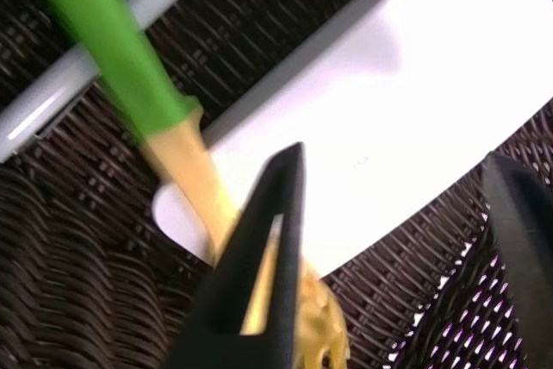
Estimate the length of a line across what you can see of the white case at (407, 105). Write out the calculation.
Physical size ≈ 6.2 cm
Edges: (332, 18), (466, 172)
Size in the image = √((466 - 332)² + (172 - 18)²) = 204 px
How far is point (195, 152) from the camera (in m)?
0.151
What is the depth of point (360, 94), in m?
0.150
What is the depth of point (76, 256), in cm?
16.0
